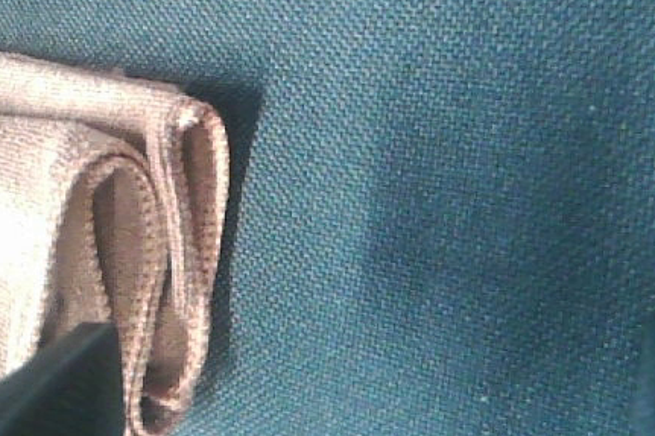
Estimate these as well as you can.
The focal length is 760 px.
is it lined up with the towel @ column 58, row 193 within 2.9 centimetres or not
Reply YES or NO. -> NO
How far is the towel in front of your fingers, counting only the direction they point? Use a full sentence. -> Counting only the direction the gripper points, the towel is ahead of the jaw tips by 3.8 centimetres.
